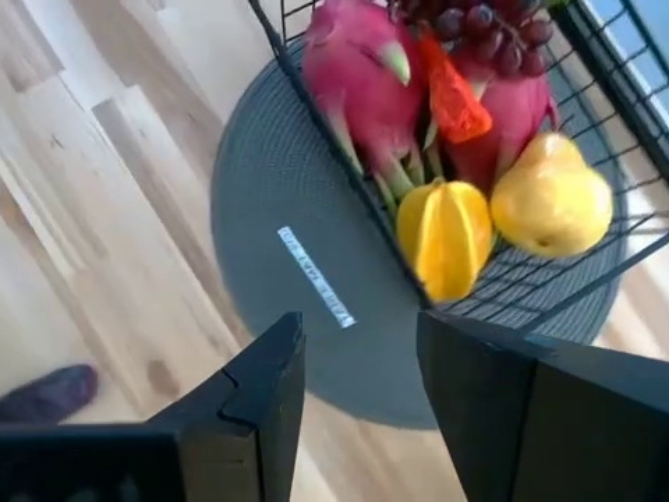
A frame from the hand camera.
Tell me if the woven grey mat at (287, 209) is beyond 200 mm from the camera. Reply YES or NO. YES
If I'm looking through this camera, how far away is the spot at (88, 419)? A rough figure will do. Close to 343 mm.
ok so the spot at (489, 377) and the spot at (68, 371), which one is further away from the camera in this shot The spot at (68, 371) is the farther one.
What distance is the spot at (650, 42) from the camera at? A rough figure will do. It's roughly 316 mm from the lens.
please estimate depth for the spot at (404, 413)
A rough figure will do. Close to 378 mm.
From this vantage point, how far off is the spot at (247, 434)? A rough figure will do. 55 mm.
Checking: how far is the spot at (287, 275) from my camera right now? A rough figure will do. 378 mm, roughly.
